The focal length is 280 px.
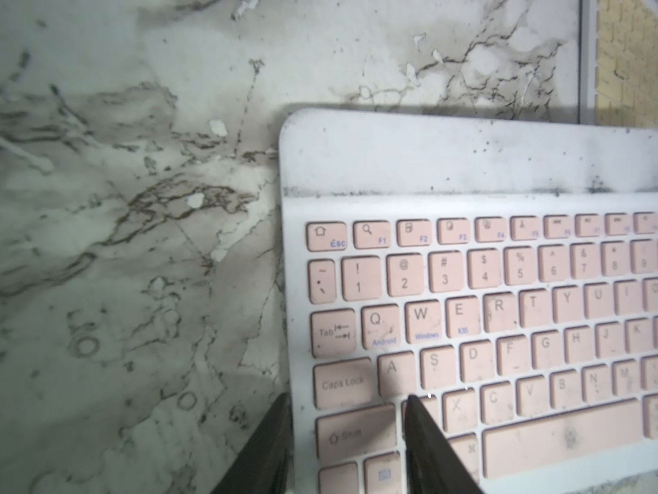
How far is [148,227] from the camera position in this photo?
0.08 m

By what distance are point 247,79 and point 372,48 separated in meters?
0.05

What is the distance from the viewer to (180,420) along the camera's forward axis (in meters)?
0.08

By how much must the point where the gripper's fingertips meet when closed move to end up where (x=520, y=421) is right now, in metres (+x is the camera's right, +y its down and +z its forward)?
(0.067, 0.010, 0.006)

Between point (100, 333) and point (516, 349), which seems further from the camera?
point (516, 349)

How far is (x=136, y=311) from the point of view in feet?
0.26

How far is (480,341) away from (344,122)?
0.09 metres

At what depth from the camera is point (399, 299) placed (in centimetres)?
9.4

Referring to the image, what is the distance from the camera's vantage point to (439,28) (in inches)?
4.52

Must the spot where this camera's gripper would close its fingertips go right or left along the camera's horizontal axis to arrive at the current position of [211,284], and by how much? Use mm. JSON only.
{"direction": "left", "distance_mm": 41}

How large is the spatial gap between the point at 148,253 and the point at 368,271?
0.07 metres

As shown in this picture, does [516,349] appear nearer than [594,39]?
Yes

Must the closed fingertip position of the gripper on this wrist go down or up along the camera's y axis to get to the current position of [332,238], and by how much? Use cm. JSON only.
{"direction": "up", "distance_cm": 5.4}

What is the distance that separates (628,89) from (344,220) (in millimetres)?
214

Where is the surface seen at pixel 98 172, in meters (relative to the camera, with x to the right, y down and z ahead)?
(-0.061, -0.018, 0.077)

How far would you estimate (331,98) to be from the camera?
99 millimetres

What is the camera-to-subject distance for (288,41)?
94 mm

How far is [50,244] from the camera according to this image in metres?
0.07

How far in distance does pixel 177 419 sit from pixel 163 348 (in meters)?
0.02

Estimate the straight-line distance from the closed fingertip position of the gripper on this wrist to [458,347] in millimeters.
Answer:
45

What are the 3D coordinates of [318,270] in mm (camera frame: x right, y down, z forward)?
(-3, 7, 87)

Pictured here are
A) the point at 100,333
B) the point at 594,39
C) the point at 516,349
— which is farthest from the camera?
the point at 594,39

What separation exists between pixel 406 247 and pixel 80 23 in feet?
0.35

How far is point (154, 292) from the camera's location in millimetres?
81

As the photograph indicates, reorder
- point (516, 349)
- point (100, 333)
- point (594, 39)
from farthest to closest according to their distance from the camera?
point (594, 39)
point (516, 349)
point (100, 333)

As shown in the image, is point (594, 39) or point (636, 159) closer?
point (636, 159)

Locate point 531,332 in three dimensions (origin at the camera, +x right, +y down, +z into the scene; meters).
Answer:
(0.078, 0.031, 0.102)
